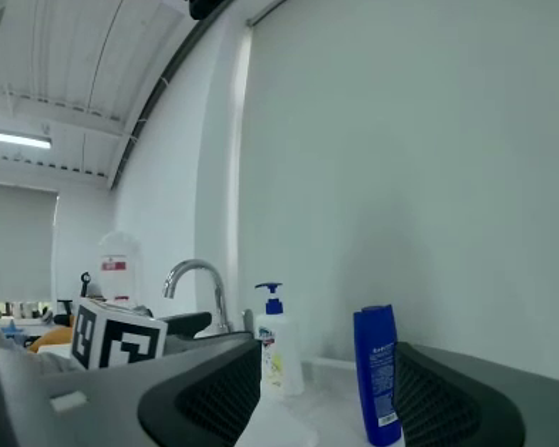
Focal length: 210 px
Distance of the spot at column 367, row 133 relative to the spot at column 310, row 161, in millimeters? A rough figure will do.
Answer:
~189 millimeters
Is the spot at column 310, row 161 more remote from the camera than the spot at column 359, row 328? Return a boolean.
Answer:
true
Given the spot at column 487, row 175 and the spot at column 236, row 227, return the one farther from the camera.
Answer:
the spot at column 236, row 227
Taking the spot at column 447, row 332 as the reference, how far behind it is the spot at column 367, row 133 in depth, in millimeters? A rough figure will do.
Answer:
~197 millimeters
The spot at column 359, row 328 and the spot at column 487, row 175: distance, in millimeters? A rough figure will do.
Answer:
~408 millimeters
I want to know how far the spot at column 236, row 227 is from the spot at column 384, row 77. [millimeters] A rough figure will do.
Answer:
~716 millimeters
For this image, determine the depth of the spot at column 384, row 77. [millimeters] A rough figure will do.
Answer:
~499 millimeters
